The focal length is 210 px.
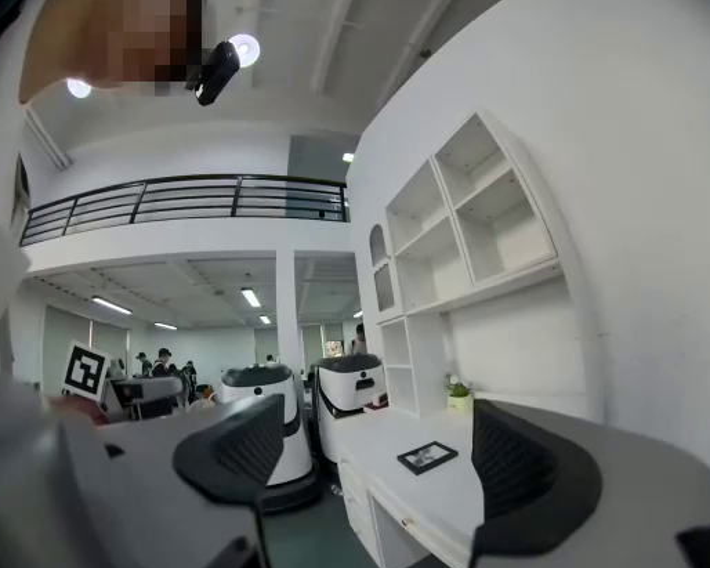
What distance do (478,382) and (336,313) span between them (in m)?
4.701

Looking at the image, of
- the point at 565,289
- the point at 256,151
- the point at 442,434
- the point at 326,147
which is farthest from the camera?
the point at 326,147

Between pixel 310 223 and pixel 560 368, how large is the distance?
2.737 meters

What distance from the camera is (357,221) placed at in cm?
261.2

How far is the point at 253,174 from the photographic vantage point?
2804 millimetres

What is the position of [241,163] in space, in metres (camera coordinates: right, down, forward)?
(-1.872, -1.968, 2.989)

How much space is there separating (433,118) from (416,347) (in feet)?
4.766

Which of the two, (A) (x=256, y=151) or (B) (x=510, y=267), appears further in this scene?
(A) (x=256, y=151)

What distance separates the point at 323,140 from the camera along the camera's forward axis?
356.2cm

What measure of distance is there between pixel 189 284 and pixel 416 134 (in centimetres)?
391.3

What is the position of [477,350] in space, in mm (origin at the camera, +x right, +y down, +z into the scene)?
(599, 322, 886)

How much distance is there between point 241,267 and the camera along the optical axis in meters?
3.136

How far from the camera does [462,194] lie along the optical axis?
78.0cm

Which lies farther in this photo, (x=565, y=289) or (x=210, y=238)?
(x=210, y=238)

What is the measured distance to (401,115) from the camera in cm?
151.9

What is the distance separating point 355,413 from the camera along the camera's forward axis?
136.5 cm

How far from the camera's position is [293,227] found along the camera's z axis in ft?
8.386

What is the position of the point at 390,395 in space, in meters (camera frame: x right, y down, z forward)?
(0.194, 0.639, 1.076)

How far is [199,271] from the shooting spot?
118.47 inches

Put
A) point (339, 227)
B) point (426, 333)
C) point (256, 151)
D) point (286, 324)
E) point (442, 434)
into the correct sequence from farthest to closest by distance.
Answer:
point (256, 151) > point (339, 227) > point (286, 324) > point (426, 333) > point (442, 434)

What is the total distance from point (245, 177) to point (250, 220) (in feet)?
3.002

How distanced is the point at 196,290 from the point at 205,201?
5.885 feet

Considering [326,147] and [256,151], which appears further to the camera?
[326,147]
